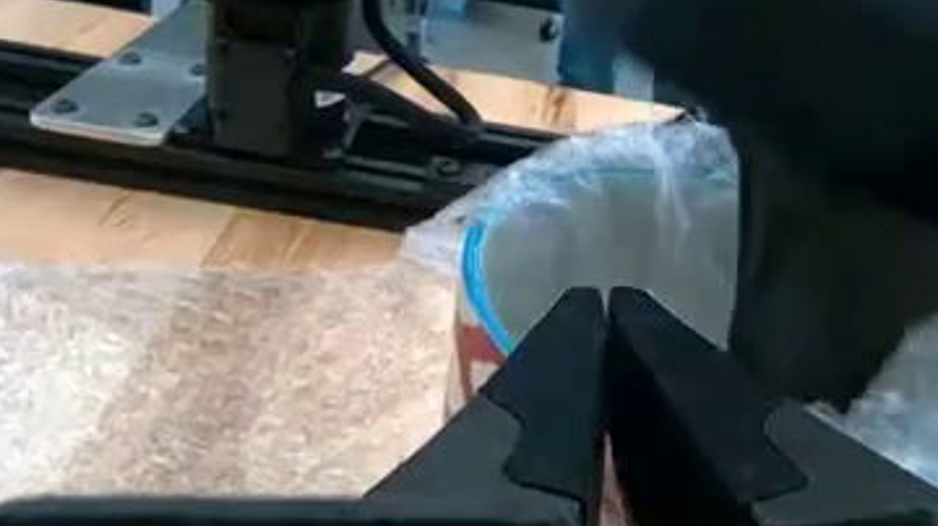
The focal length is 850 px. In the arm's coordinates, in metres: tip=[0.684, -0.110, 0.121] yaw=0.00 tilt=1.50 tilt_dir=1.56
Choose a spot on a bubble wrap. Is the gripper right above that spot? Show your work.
Bubble wrap: at (590, 157)
Spot straight below the gripper: below the image
Error right in the image ≈ -0.001 m
Error up in the image ≈ 0.054 m
Image right, in the arm's axes = (cos(yaw), sin(yaw)) = (cos(0.00), sin(0.00)) = (1.000, 0.000)
Image up, in the arm's axes = (-sin(yaw), cos(yaw)) = (0.000, 1.000)
Move = error right × image right + error up × image up = -0.001 × (1.000, 0.000) + 0.054 × (0.000, 1.000) = (-0.001, 0.054) m
New position = tip + move = (0.684, -0.110) + (-0.001, 0.054) = (0.683, -0.056) m
Length of the move = √((-0.001)² + 0.054²) = 0.054 m
Lined up (within 0.02 m)? 0.054 ≥ 0.02, so no
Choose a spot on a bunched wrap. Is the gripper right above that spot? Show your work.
Bunched wrap: at (663, 154)
Spot straight below the gripper: below the image
Error right in the image ≈ 0.013 m
Error up in the image ≈ 0.056 m
Image right, in the arm's axes = (cos(yaw), sin(yaw)) = (cos(0.00), sin(0.00)) = (1.000, 0.000)
Image up, in the arm's axes = (-sin(yaw), cos(yaw)) = (0.000, 1.000)
Move = error right × image right + error up × image up = 0.013 × (1.000, 0.000) + 0.056 × (0.000, 1.000) = (0.013, 0.056) m
New position = tip + move = (0.684, -0.110) + (0.013, 0.056) = (0.697, -0.054) m
Length of the move = √(0.013² + 0.056²) = 0.057 m
Lined up (within 0.02 m)? 0.057 ≥ 0.02, so no
